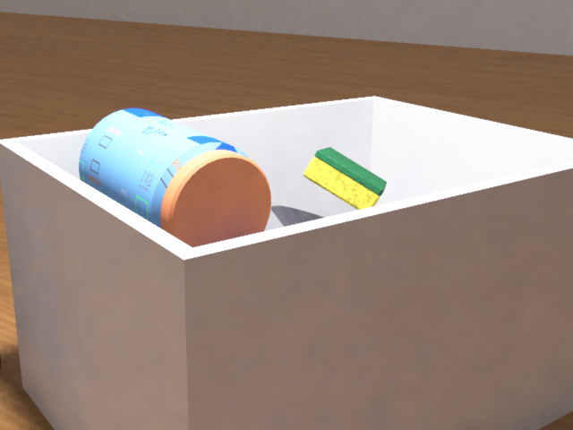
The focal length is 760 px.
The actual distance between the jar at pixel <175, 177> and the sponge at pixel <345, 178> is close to 174 mm.
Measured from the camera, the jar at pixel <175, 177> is 493 mm away.
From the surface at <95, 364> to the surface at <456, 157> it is 399 mm.
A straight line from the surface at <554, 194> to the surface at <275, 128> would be 291 mm long.
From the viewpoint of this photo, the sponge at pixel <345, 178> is 618 mm away.
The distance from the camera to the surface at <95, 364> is 494 mm.
